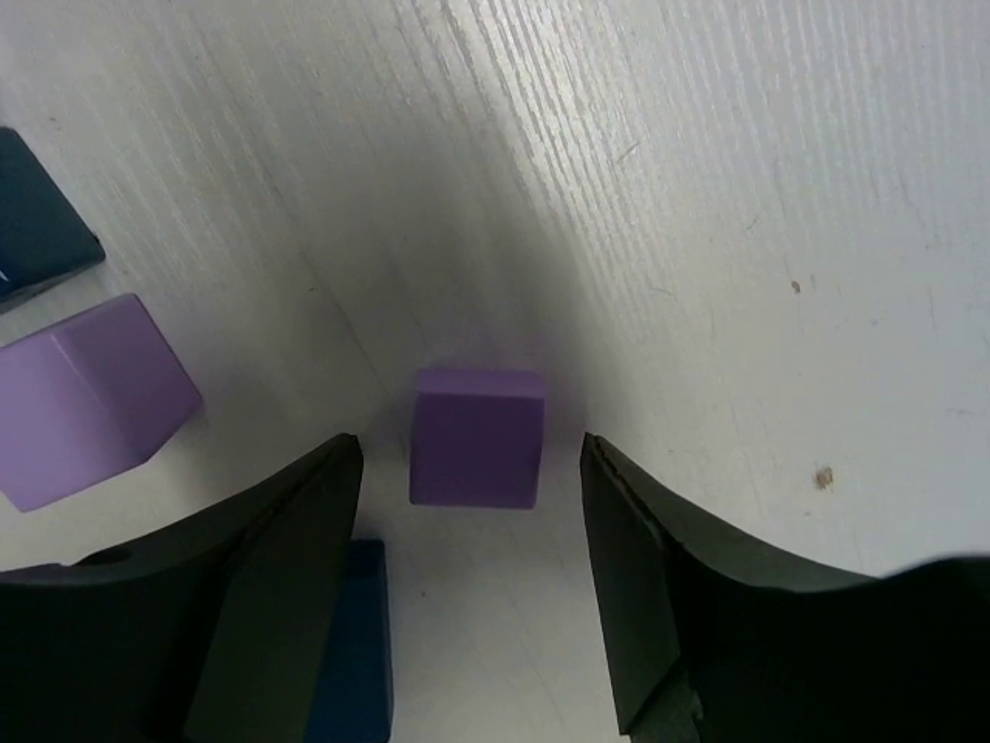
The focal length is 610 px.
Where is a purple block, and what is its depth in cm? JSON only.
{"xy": [98, 390], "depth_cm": 11.2}
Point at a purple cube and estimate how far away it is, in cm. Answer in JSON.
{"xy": [475, 418], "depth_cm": 13.4}
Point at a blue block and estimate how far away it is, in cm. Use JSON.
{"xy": [47, 240], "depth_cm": 11.4}
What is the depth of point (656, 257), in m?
0.138
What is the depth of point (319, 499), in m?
0.113
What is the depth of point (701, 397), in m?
0.152
